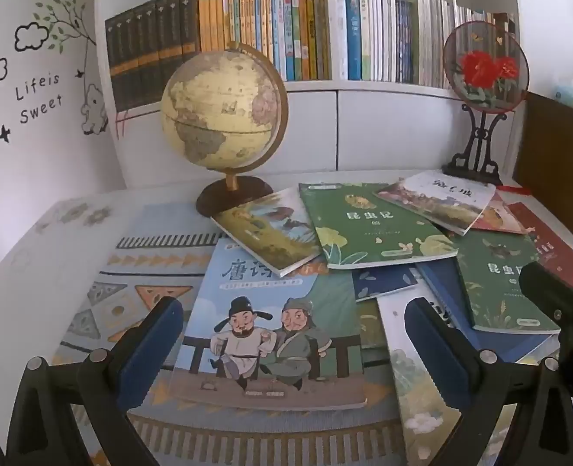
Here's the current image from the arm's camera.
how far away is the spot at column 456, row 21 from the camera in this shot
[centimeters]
Approx. 36.7cm.
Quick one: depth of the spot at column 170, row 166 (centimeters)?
Approx. 54.5cm.
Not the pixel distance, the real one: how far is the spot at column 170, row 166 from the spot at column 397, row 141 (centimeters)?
Approx. 50.9cm.
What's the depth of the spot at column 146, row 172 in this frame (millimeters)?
Approx. 552mm.
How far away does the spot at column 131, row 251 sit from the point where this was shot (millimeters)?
Approx. 370mm.
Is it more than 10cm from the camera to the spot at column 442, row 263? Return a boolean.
True
